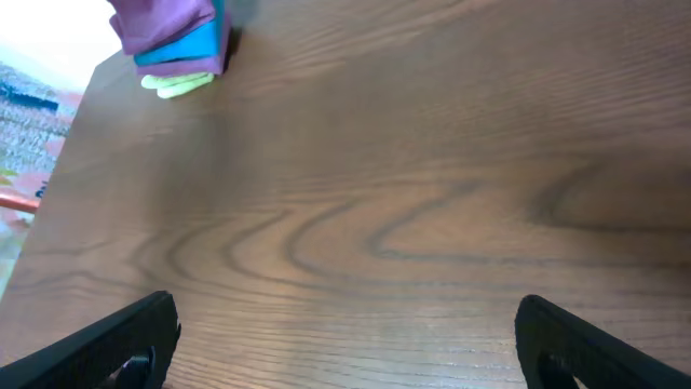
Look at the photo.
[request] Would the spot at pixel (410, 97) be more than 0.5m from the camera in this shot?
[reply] no
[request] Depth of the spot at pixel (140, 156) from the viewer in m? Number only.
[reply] 0.622
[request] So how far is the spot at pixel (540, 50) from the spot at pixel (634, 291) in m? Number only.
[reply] 0.196
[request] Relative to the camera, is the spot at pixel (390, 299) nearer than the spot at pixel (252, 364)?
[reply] yes
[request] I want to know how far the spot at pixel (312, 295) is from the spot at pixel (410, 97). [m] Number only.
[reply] 0.212
